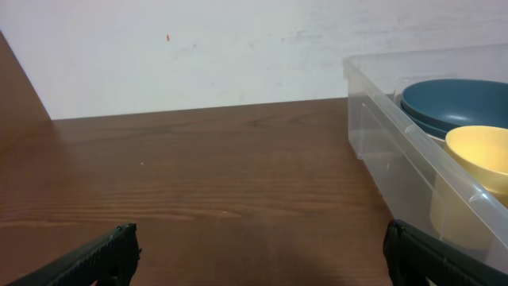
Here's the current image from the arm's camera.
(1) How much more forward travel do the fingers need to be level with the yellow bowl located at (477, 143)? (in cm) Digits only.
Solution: 13.5
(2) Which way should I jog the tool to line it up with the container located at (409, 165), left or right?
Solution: right
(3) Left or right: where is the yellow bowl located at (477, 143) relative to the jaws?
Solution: right
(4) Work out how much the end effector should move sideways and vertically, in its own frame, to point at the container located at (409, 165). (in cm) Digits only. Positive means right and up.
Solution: [13.6, -4.4]
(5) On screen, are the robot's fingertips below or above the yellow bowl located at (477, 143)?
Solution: below
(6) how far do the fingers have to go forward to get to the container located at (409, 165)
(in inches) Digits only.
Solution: 4.8
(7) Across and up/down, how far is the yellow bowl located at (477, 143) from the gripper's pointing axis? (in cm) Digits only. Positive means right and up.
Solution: [20.0, -2.8]
